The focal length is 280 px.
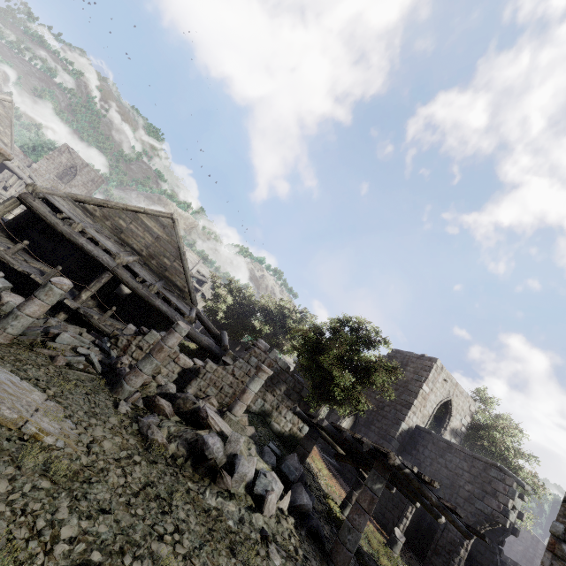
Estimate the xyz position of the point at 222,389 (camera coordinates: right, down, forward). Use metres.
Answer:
(-2.68, 4.72, 12.53)

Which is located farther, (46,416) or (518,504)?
(518,504)

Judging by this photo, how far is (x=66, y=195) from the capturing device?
46.4ft

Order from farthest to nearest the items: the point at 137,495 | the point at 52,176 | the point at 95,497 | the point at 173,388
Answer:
the point at 52,176 → the point at 173,388 → the point at 137,495 → the point at 95,497

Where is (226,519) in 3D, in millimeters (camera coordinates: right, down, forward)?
(-1269, 5345, 6395)

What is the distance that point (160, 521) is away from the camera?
533cm

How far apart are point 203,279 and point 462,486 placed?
3088 cm

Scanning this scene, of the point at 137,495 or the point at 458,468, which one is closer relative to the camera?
the point at 137,495

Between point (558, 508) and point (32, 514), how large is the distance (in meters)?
99.2

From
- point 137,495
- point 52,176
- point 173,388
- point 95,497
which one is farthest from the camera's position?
point 52,176

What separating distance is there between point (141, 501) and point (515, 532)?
1959 cm

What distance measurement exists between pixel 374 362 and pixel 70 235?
15.3 meters

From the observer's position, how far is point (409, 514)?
15.7 metres

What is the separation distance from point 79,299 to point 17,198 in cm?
479

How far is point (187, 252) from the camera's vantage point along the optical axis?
3678cm

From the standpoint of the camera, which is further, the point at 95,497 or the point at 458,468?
the point at 458,468

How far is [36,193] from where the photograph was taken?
11.9 m

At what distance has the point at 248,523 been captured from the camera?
21.7ft

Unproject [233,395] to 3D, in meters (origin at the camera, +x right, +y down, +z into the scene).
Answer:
(-2.21, 5.07, 12.73)

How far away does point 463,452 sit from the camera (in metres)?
15.8

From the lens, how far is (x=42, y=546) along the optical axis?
3.82 m

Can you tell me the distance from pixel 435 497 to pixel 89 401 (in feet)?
34.1

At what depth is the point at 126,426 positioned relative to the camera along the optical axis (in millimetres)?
7359
